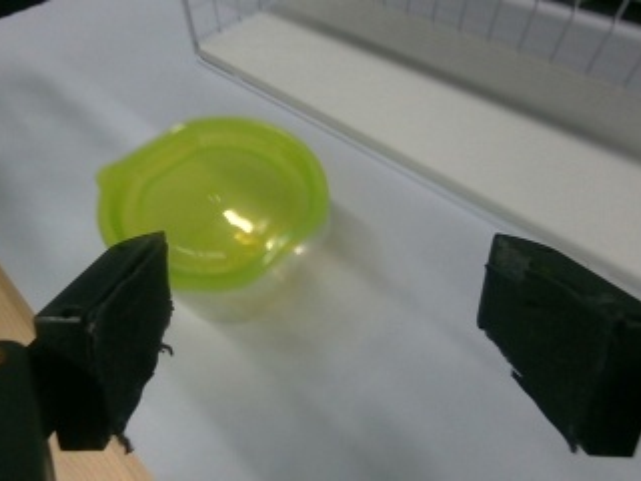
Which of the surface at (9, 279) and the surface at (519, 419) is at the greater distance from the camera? the surface at (9, 279)
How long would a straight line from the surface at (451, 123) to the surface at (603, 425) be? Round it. 26 centimeters
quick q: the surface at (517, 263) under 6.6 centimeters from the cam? no
